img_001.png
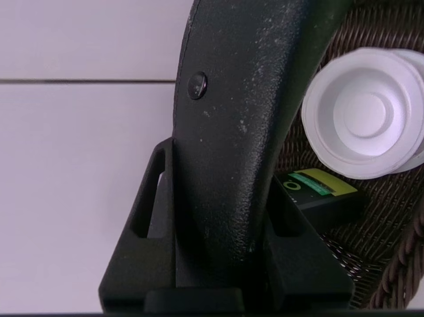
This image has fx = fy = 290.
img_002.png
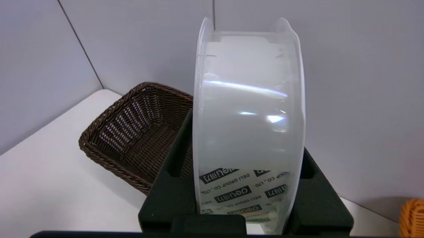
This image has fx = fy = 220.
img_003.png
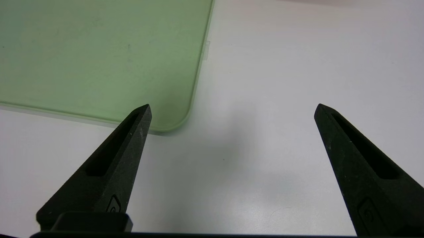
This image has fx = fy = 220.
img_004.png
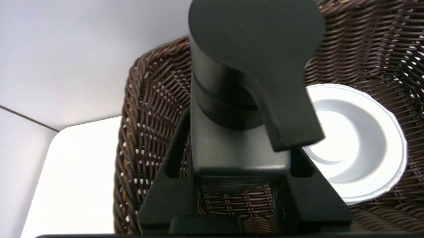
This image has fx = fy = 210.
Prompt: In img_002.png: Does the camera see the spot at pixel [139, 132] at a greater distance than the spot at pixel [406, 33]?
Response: Yes.

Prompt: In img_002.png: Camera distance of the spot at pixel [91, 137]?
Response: 388 millimeters.

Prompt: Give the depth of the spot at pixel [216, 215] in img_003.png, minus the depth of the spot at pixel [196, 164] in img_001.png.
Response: 145 millimeters.

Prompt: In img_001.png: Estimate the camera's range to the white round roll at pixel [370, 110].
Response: 247 millimeters.

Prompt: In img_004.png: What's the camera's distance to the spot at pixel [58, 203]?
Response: 294 millimeters.

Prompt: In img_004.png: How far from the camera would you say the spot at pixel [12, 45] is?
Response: 208 millimeters.

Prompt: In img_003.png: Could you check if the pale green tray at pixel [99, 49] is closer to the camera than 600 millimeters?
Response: Yes.

